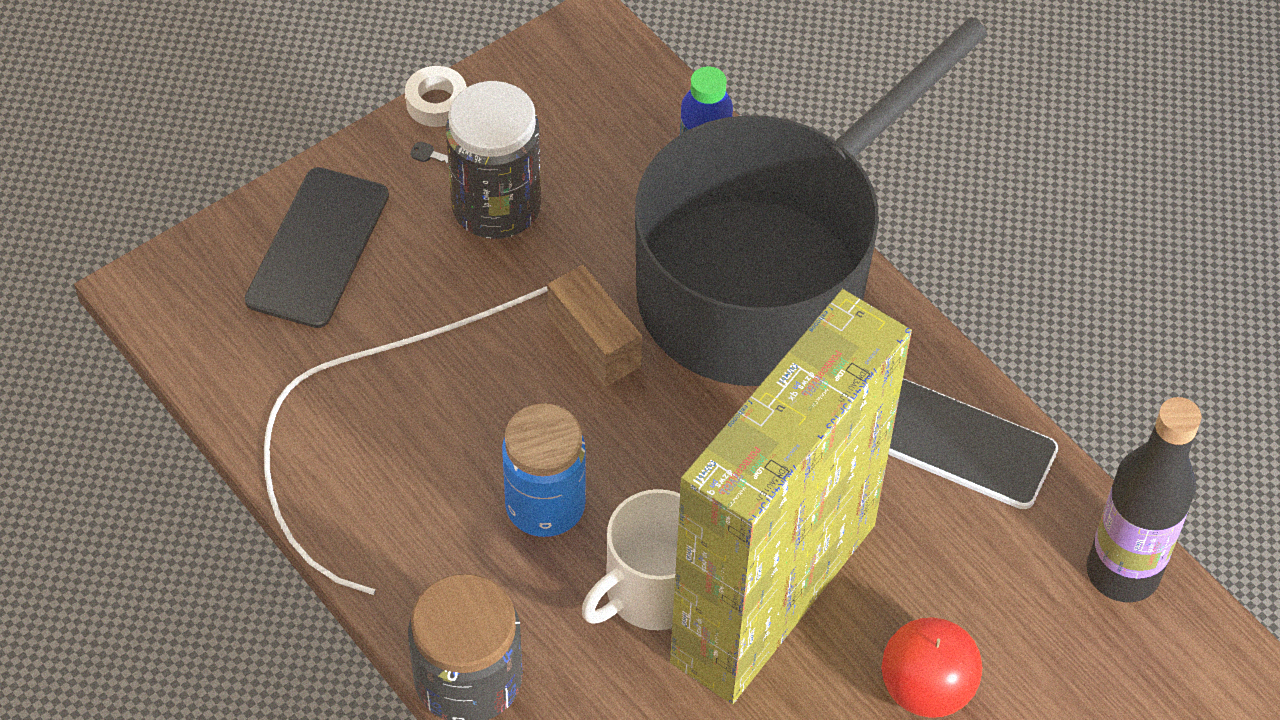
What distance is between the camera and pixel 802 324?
6.699ft

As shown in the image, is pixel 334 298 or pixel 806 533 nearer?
pixel 806 533

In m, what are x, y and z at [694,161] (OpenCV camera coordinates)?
(0.046, -0.169, 2.146)

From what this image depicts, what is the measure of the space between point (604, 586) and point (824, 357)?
0.270 m

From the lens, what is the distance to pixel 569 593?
1.998 meters

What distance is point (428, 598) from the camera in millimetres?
1883

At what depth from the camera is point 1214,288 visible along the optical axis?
10.481 feet

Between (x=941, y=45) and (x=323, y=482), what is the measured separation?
2.086 feet

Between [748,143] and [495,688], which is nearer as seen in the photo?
[495,688]

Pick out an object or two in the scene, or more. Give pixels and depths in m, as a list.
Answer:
- phone (970, 446): 2.071 m

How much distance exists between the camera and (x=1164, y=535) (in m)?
1.916

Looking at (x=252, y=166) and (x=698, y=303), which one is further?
(x=252, y=166)

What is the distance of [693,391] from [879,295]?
0.189 m

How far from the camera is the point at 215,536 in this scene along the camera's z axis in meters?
2.971

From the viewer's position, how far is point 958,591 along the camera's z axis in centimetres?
200.5

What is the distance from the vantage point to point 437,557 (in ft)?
6.609

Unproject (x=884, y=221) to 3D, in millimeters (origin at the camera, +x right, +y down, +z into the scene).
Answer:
(314, -178, 3244)

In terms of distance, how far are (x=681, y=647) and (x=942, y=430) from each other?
309mm
